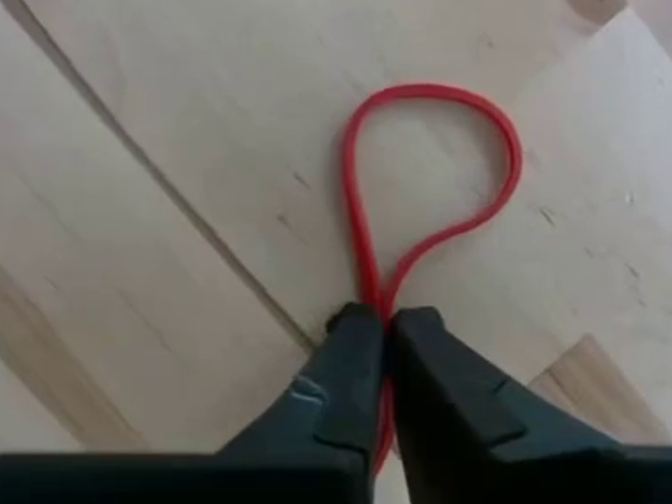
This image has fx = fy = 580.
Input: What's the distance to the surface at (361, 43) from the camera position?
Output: 8.8cm.
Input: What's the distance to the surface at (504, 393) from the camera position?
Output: 7.2cm.
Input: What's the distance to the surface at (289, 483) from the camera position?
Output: 3.4cm.
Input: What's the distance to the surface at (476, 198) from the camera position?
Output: 9.2cm.
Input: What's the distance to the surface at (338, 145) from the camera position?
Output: 9.0cm.
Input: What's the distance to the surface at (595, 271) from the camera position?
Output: 9.5cm.
